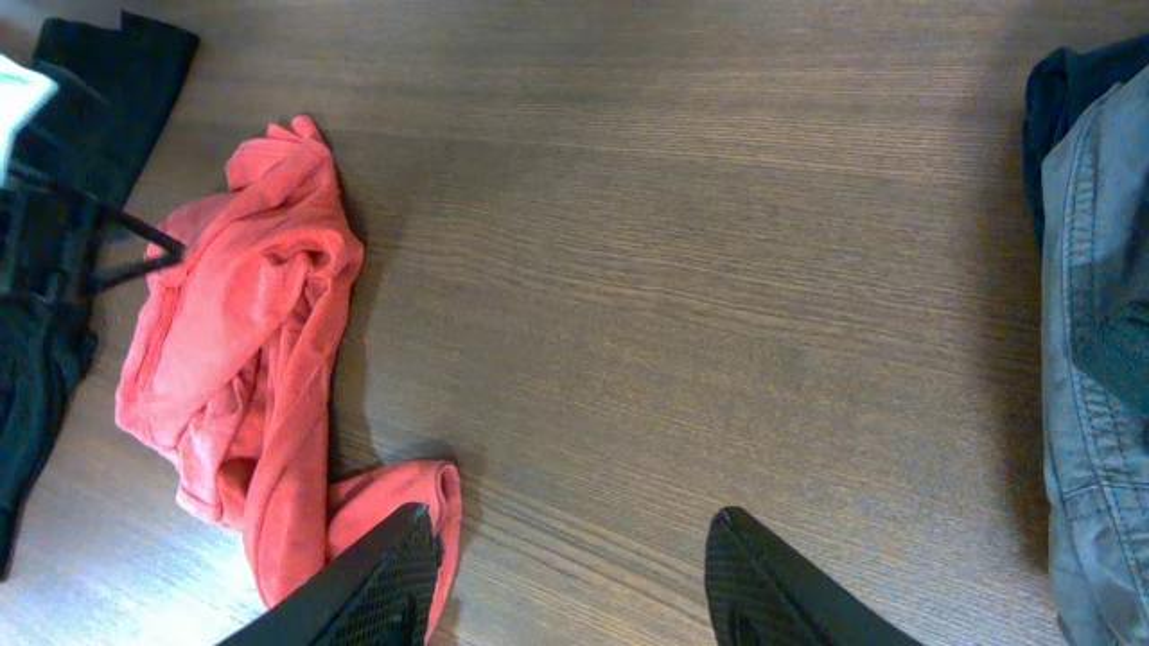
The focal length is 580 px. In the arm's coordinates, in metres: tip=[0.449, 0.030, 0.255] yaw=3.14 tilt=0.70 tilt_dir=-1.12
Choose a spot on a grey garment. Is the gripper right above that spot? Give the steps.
Grey garment: pixel (1096, 169)
Where the gripper would land: (730, 463)
Offset right in the image ≈ 0.159 m
Offset up in the image ≈ 0.124 m
Image right, in the arm's axes = (cos(yaw), sin(yaw)) = (cos(3.14), sin(3.14)) = (-1.000, 0.002)
Image up, in the arm's axes = (-sin(yaw), cos(yaw)) = (-0.002, -1.000)
Move = offset right * image right + offset up * image up = 0.159 * (-1.000, 0.002) + 0.124 * (-0.002, -1.000) = (-0.159, -0.124) m
New position = tip + move = (0.449, 0.030) + (-0.159, -0.124) = (0.290, -0.094) m
Length of the move = sqrt((-0.159)^2 + (-0.124)^2) = 0.202 m
Lined up (within 0.02 m)? 0.202 >= 0.02, so no
